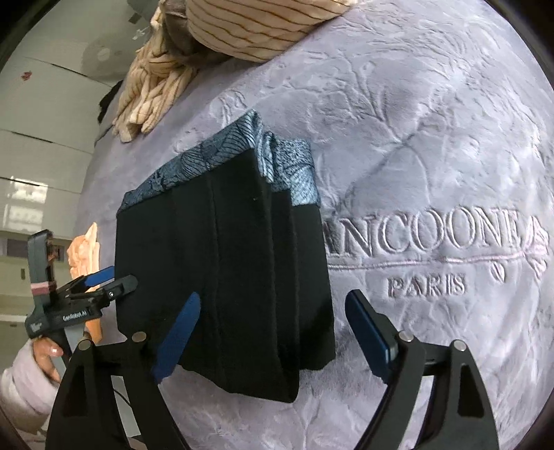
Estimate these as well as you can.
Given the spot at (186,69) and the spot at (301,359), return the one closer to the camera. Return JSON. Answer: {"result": "spot at (301,359)"}
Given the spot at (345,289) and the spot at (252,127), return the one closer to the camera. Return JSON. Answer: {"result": "spot at (252,127)"}
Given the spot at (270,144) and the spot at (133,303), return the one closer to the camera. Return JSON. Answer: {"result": "spot at (270,144)"}
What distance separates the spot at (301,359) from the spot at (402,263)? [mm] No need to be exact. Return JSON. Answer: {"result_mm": 92}
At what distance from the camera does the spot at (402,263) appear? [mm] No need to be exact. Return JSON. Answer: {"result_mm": 126}
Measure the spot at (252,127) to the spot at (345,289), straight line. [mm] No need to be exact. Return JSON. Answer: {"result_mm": 129}
